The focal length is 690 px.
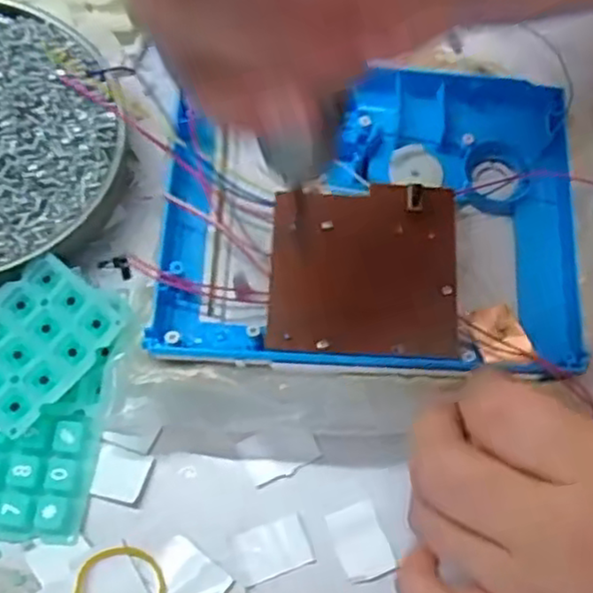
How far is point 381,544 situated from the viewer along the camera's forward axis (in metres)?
0.26

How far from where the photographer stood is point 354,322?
0.26 m

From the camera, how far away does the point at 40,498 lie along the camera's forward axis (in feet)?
0.89

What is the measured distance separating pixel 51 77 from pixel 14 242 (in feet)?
0.24

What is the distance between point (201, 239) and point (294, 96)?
5.61 inches

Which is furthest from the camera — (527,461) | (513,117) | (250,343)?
(513,117)

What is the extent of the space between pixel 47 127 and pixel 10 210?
3.8 cm

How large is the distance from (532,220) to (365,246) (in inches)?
3.08

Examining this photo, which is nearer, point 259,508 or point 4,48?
point 259,508

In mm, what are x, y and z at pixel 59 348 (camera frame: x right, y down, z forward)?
(-88, 21, 278)

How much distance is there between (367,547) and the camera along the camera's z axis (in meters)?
0.26

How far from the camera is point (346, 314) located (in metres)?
0.26

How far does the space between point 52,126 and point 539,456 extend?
243 millimetres

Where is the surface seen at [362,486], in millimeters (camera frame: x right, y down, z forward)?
(27, 78, 275)

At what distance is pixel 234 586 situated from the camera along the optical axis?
0.844ft

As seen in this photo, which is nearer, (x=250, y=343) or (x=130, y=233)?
(x=250, y=343)

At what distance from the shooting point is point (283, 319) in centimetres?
26.2

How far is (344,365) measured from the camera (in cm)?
25.5

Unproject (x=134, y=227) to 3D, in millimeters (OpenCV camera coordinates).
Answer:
(-69, -28, 328)

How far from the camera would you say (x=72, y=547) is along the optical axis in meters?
0.26

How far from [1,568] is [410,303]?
0.18 meters

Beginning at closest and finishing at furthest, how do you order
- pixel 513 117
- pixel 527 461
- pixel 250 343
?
pixel 527 461
pixel 250 343
pixel 513 117

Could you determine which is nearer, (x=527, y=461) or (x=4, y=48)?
(x=527, y=461)
